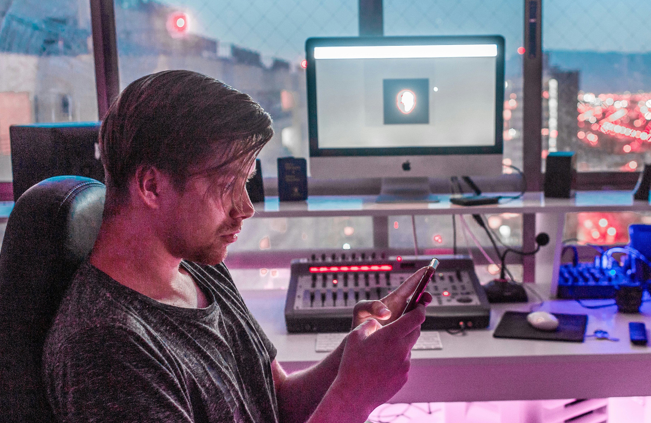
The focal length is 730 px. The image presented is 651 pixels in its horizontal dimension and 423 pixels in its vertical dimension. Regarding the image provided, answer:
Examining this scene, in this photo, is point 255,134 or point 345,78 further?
point 345,78

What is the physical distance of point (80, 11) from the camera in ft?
8.11

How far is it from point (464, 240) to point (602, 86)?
685 millimetres

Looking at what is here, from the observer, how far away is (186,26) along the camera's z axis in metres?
2.43

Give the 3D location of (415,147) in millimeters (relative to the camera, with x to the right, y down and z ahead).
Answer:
(256, -182, 2046)

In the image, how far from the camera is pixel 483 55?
199 cm

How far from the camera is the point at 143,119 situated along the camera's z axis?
887 mm

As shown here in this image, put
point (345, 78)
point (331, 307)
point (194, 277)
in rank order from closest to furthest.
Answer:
1. point (194, 277)
2. point (331, 307)
3. point (345, 78)

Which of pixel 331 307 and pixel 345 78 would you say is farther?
pixel 345 78

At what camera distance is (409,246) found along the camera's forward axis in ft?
8.14

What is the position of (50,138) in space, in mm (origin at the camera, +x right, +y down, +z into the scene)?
(-694, -186, 1936)

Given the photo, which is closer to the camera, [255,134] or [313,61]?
[255,134]

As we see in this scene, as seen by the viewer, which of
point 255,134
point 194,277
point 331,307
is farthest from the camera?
point 331,307

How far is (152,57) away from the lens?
247 centimetres

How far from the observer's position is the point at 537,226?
237 centimetres

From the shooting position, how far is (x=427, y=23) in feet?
7.77

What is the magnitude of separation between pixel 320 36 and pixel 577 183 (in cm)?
98

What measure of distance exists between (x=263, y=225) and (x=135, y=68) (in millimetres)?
673

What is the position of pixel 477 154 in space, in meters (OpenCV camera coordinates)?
(0.43, -0.16, 2.02)

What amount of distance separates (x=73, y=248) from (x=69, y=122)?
51.3 inches

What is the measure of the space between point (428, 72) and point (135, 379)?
1.42 meters

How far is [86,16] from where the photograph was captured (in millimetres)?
2472

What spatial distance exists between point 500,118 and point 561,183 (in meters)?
0.25
